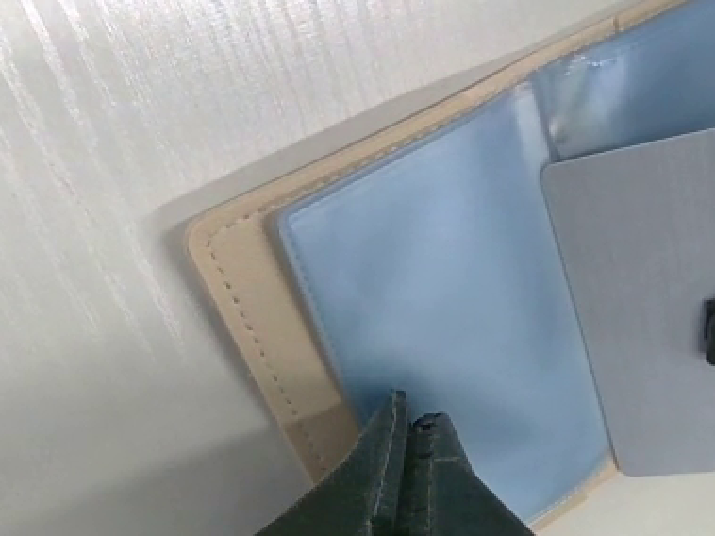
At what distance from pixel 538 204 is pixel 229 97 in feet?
0.213

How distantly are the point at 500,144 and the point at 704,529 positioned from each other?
0.450ft

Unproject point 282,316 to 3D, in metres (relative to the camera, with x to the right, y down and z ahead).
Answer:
(-0.014, 0.009, 0.139)

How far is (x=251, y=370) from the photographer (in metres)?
0.141

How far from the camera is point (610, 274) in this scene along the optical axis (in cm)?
15.5

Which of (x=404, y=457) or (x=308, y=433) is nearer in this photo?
(x=404, y=457)

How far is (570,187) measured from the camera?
15.1 cm

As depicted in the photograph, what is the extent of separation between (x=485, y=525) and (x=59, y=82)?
0.307ft

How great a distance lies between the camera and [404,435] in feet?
0.413

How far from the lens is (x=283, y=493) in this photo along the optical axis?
0.149 metres

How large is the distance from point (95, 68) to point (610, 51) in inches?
3.99

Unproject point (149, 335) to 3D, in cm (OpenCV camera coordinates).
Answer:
(-3.6, 1.2, 13.5)

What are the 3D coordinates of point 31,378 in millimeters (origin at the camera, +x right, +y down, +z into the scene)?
(-54, 19, 128)

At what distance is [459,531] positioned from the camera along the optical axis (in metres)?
0.082

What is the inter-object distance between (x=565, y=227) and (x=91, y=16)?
3.74 inches

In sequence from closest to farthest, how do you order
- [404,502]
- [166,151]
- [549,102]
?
[404,502]
[166,151]
[549,102]

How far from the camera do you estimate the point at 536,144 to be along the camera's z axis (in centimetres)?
15.1

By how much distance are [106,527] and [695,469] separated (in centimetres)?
13.0

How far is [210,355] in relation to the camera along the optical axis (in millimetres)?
139

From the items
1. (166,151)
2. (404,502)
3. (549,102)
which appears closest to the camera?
(404,502)

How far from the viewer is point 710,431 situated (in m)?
0.160

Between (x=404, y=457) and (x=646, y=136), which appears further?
(x=646, y=136)

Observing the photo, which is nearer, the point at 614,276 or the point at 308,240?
the point at 308,240
